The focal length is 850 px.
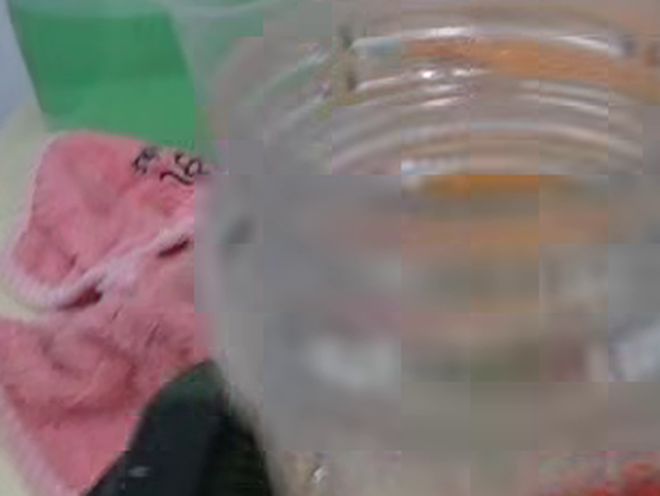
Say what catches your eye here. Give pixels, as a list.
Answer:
- juice bottle (497, 300)

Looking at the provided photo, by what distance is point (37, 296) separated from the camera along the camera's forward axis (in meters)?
0.349

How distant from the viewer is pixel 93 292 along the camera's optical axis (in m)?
0.345

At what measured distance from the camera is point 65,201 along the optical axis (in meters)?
0.391

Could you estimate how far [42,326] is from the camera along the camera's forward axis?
30.4 centimetres

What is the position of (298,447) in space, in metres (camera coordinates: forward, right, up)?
(0.071, -0.003, -0.017)

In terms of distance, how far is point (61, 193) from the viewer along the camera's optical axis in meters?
0.396

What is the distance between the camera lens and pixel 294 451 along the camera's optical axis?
72 mm

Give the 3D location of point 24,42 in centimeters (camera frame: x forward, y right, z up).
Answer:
(43.7, -15.1, 10.2)

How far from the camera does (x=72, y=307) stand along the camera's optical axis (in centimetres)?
34.3

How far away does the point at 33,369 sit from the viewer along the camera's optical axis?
0.946 feet
